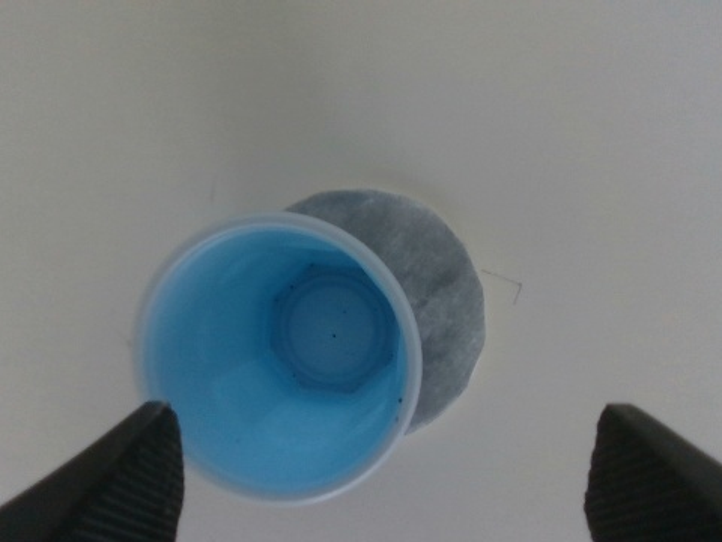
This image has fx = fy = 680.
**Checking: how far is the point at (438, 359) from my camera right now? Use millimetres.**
approximately 245mm

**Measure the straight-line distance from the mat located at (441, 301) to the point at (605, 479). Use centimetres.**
approximately 14cm

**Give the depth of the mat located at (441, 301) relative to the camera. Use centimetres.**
approximately 25cm

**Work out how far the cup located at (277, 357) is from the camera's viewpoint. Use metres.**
approximately 0.24m

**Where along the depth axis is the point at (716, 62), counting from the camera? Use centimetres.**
approximately 24cm

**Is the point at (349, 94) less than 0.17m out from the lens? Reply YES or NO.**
NO

